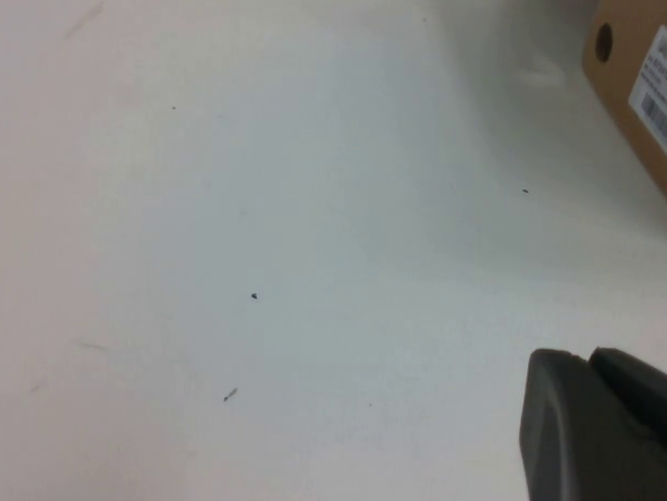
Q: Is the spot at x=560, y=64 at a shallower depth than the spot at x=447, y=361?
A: No
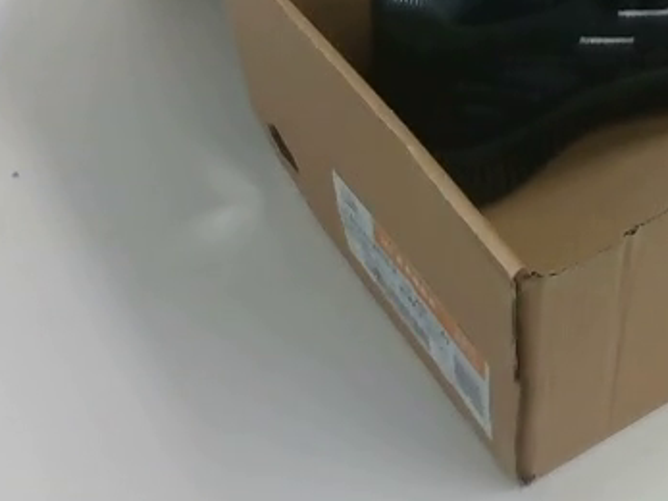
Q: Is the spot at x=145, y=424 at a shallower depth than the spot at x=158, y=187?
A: Yes
